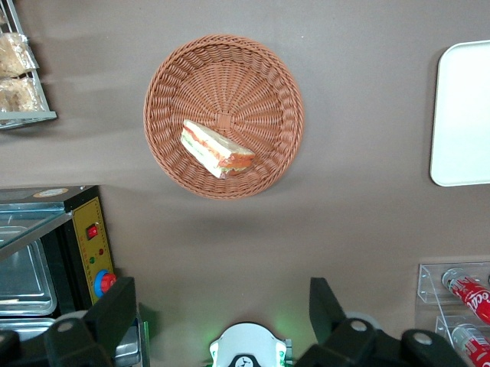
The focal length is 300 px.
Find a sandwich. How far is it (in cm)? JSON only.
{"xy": [223, 157], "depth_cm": 48.9}
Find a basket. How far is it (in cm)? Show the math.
Position in the image: (222, 82)
Endpoints: (223, 34), (223, 199)
Span in pixels = 199 − 34 = 165 px
True span ≈ 29.2 cm
Depth = focal length × true span ÷ span in pixels = 300 × 29.2 ÷ 165 = 53.1 cm
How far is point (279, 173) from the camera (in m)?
0.560
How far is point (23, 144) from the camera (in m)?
0.624
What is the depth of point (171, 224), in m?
0.658
